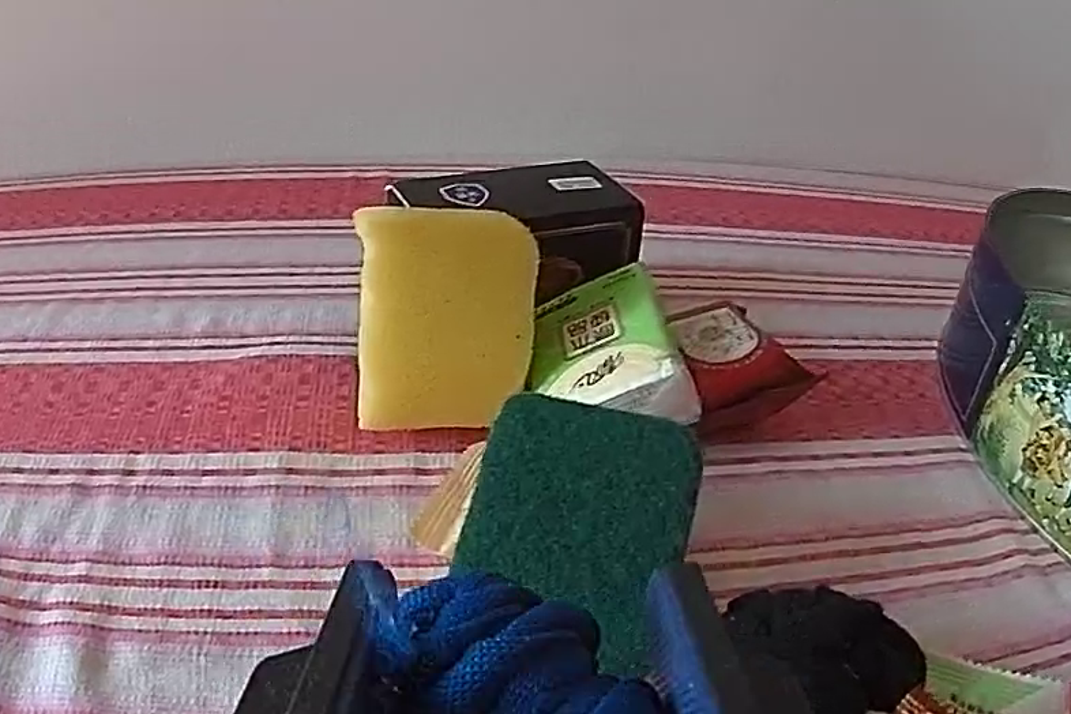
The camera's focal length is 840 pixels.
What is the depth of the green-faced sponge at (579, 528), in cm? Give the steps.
Real size ≈ 5.3 cm
Endpoints: (473, 497), (681, 559)
Size in the image = √((681 − 473)² + (559 − 497)²) = 217 px
Depth = focal length × real size ÷ size in the image = 840 × 5.3 ÷ 217 = 20.5 cm
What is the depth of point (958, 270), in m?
0.429
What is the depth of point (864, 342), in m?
0.367
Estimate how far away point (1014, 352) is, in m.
0.268
